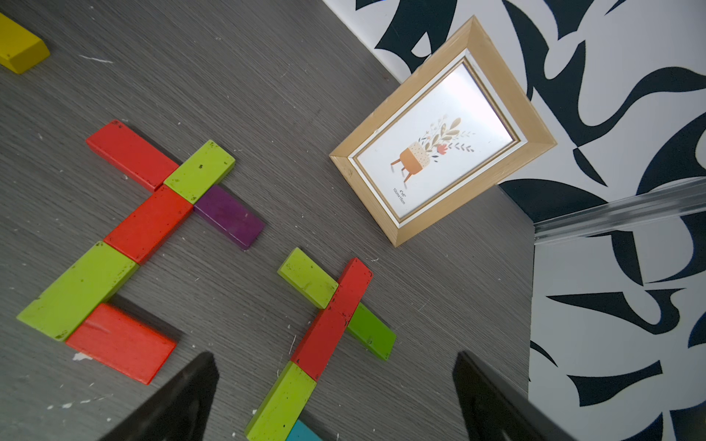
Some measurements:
### Does the lime green building block at (270, 425) appear on the right-hand side relative to the gripper? (yes/no)
No.

### How far should the end effector advance along its axis to be level with the lime green building block at (270, 425), in metres?
0.048 meters.

